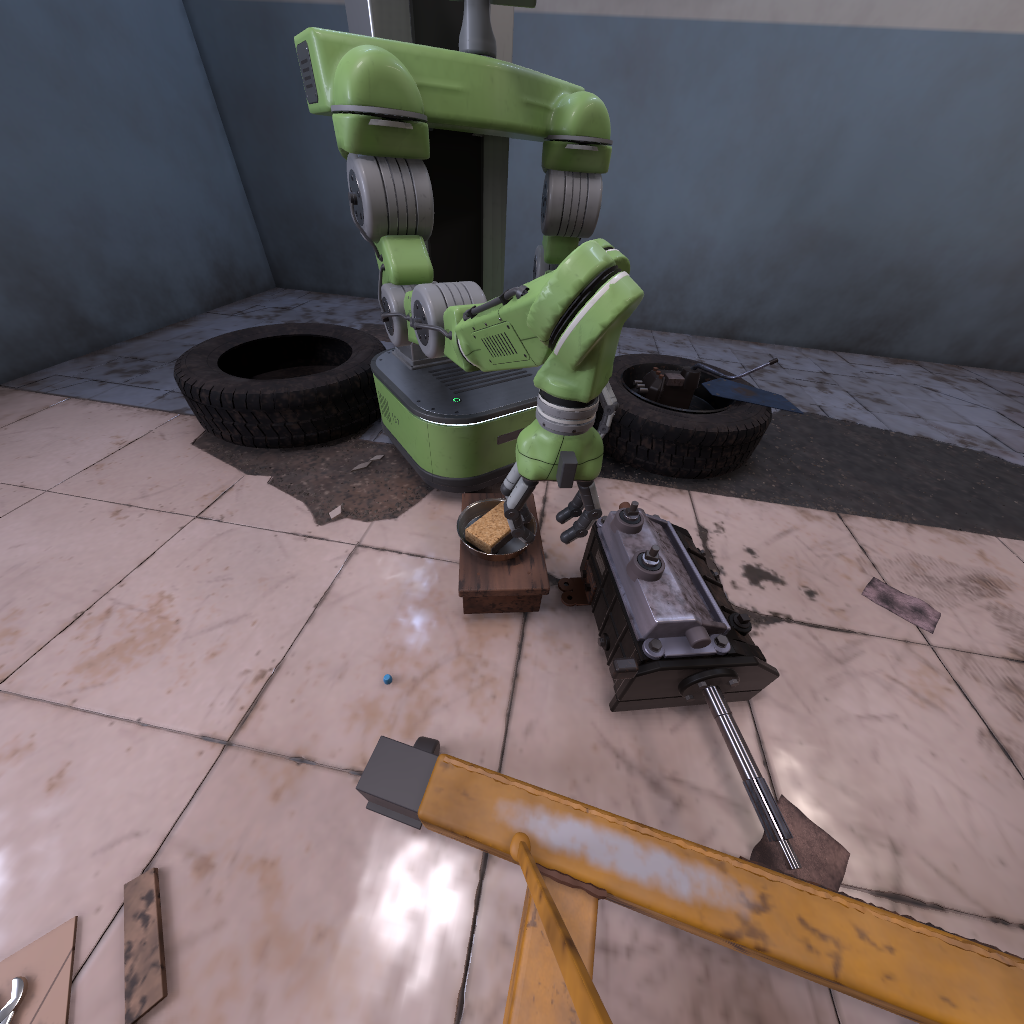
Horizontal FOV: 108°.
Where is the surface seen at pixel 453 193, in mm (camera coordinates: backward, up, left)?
(-778, 670, 123)

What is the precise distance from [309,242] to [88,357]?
1.276 metres

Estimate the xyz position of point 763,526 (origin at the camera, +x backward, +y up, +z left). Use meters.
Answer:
(-0.962, -0.038, -0.654)

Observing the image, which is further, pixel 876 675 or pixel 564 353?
pixel 876 675

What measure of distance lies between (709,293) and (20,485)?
8.995 feet

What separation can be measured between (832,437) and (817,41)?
1512 millimetres

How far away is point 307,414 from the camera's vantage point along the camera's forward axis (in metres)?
1.019

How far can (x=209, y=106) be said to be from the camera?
5.849ft

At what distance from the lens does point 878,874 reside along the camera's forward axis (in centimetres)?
48.1

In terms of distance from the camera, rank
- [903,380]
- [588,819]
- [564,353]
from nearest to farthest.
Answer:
[564,353]
[588,819]
[903,380]

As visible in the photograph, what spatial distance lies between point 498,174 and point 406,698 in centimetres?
107.0

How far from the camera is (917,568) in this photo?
884 mm

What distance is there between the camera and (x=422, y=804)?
1.225ft

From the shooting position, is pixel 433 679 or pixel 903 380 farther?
pixel 903 380

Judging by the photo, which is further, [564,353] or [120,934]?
[120,934]

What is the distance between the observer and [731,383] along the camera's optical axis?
3.853ft

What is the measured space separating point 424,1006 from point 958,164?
2998 mm

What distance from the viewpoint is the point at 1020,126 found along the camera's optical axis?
4.755 ft

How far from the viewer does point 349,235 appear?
208.6 cm

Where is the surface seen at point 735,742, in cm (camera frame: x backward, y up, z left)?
(-47.8, -29.8, -28.9)

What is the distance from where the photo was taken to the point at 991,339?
1906 millimetres

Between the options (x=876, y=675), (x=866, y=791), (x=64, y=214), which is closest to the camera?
(x=866, y=791)

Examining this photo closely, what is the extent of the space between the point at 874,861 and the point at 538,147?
2509 mm
